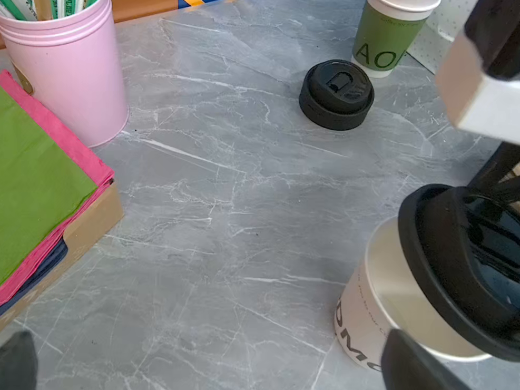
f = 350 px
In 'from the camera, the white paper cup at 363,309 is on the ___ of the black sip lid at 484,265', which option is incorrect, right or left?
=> right
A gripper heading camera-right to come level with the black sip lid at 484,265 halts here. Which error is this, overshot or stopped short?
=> stopped short
